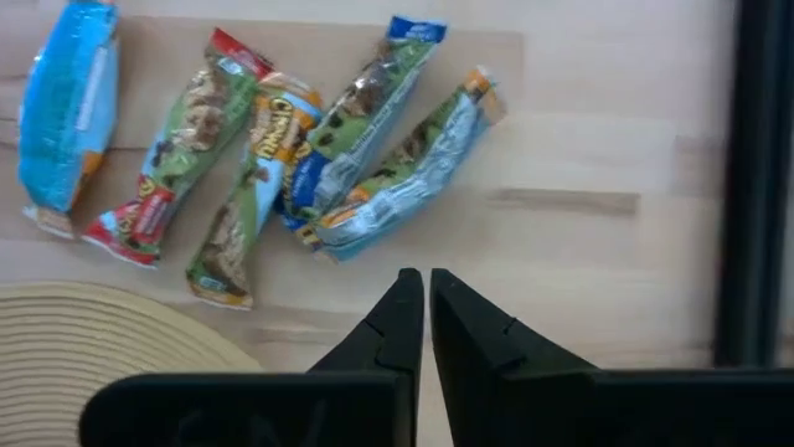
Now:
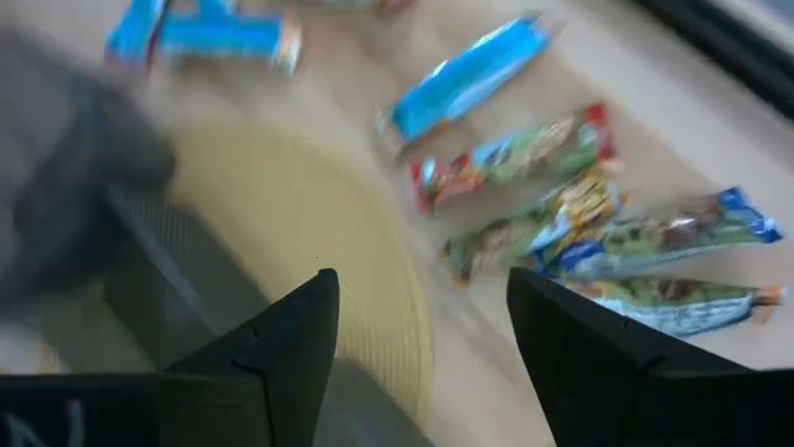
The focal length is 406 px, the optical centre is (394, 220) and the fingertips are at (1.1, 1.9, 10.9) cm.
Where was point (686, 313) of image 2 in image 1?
[438, 152]
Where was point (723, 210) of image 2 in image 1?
[392, 41]
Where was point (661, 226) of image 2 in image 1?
[352, 95]
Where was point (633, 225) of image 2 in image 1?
[328, 115]
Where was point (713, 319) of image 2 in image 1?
[458, 139]
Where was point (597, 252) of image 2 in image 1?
[323, 164]
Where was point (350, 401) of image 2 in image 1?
out of view
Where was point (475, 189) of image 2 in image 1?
[167, 201]
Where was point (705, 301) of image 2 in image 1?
[440, 130]
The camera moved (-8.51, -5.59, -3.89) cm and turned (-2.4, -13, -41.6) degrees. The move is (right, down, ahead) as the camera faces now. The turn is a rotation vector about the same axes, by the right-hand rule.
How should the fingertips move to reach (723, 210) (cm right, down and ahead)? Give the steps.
Same point in image 1: (392, 41)
Lens distortion: small
With the camera's turn undone = (392, 41) rotated by (2.4, 13, 41.6) degrees = (616, 91)
Disparity in y = 91 - 210 = -119 px
Pixels from centre = 91 - 220 = -129 px
Depth = (focal length * move down - pixels from centre * move ahead) / disparity = (406 * (-5.59) - (-129) * (-3.89)) / (-119) = (-2269.54 - 501.81) / (-119) = -2771.35 / (-119) = 23.3 cm
Right of the camera ~ 19.2 cm
Down from the camera ~ -0.6 cm
From the fingertips = (right, down, depth) - fingertips = (19.2, -0.6, 23.3) - (1.1, 1.9, 10.9) = (18.1, -2.5, 12.4) cm
Between the fingers? no
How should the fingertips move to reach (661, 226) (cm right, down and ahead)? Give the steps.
Same point in image 1: (352, 95)
Lens distortion: small
With the camera's turn undone = (352, 95) rotated by (2.4, 13, 41.6) degrees = (541, 111)
Disparity in x = 541 - 661 = -120 px
Pixels from centre = 541 - 394 = 147 px
Depth = (focal length * move right - pixels from centre * move ahead) / disparity = (406 * (-8.51) - 147 * (-3.89)) / (-120) = (-3455.06 - (-571.83)) / (-120) = -2883.23 / (-120) = 24.0 cm
Right of the camera ~ 16.0 cm
Down from the camera ~ 0.3 cm
From the fingertips = (right, down, depth) - fingertips = (16.0, 0.3, 24.0) - (1.1, 1.9, 10.9) = (14.9, -1.6, 13.1) cm
Between the fingers? no
